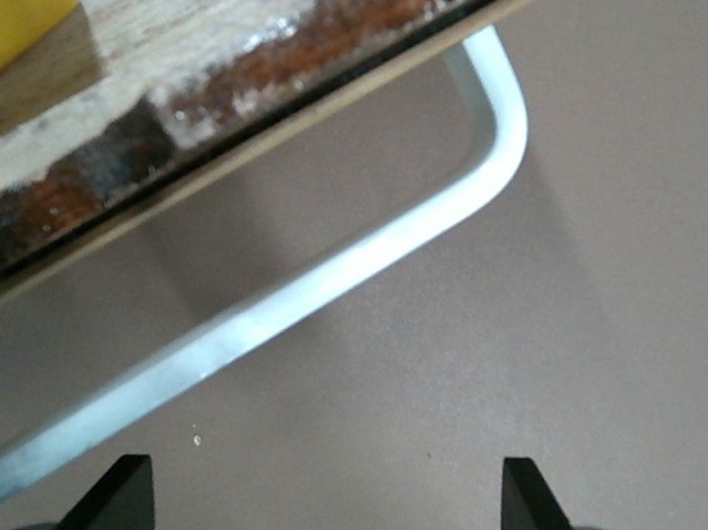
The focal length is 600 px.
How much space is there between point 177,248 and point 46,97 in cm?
11.9

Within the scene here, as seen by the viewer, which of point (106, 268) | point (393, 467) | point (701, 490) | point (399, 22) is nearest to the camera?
point (399, 22)

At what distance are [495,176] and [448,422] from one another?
0.19 metres

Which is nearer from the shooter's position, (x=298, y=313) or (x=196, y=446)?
(x=298, y=313)

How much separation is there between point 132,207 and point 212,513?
0.21 m

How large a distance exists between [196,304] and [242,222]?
0.04 m

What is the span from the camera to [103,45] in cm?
13.5

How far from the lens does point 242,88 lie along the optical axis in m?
0.08

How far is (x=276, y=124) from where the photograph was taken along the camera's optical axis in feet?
0.28

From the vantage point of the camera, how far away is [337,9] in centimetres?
7.6

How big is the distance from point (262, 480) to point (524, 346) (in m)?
0.14

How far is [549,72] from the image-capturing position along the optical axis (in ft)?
0.90

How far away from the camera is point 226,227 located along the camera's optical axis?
255 mm

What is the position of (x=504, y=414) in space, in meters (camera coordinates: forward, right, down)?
(0.282, 0.072, 0.072)

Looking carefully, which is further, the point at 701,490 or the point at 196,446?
the point at 701,490

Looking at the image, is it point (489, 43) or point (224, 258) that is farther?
point (224, 258)

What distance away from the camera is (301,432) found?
10.49 inches

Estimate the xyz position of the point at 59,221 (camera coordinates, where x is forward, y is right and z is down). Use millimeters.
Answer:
(84, -42, -6)

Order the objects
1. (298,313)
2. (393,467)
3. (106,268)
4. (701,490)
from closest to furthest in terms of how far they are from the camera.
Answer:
(298,313)
(106,268)
(393,467)
(701,490)

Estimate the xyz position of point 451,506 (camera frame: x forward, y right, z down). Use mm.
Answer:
(281, 46, 115)

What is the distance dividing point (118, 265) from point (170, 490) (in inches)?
3.95

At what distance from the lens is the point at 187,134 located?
0.08 m

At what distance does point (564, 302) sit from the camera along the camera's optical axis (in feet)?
0.93
